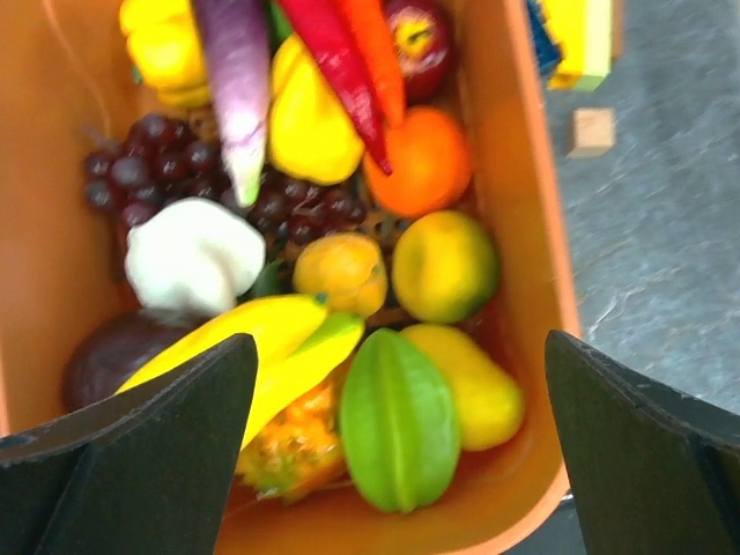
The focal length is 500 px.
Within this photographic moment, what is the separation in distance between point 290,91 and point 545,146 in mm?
159

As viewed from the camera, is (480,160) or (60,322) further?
(480,160)

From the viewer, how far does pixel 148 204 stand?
1.038 feet

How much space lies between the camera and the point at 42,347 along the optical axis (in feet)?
0.88

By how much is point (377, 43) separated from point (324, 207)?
11.6cm

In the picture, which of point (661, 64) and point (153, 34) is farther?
point (661, 64)

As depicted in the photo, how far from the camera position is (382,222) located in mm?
382

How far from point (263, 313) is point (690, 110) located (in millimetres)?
392

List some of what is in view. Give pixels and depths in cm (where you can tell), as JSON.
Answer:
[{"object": "green star fruit", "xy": [398, 422], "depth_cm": 26.1}, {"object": "yellow banana", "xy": [254, 330]}, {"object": "red chilli", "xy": [341, 64], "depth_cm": 27.9}]

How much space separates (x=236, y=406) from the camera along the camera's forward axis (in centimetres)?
13.2

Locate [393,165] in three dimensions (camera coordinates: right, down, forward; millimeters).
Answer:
(15, -69, 310)

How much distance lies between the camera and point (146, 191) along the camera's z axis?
317mm

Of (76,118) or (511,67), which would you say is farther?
(76,118)

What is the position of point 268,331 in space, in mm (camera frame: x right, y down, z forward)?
(-44, 23, 221)

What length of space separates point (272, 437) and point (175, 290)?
0.10m

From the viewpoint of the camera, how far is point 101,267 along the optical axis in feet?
1.05

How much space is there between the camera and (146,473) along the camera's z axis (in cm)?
8.7

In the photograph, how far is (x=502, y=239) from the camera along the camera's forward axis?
12.11 inches
